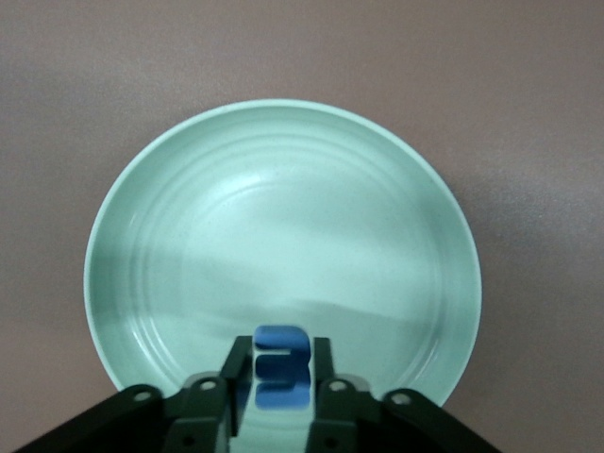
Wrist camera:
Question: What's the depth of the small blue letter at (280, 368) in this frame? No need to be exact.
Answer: Around 146 millimetres.

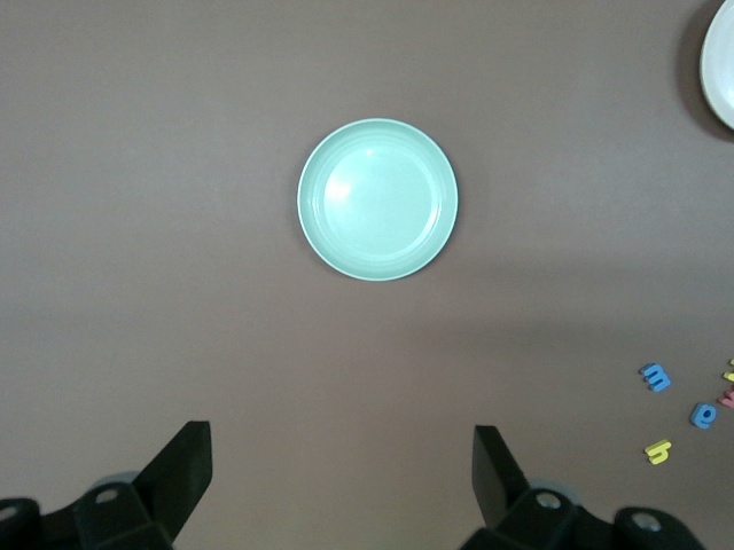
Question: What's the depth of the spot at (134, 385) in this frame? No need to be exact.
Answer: Around 618 millimetres.

